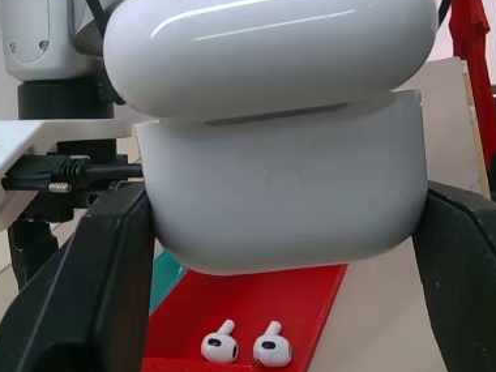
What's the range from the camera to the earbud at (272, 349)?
Roughly 227 mm

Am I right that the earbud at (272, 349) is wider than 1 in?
No

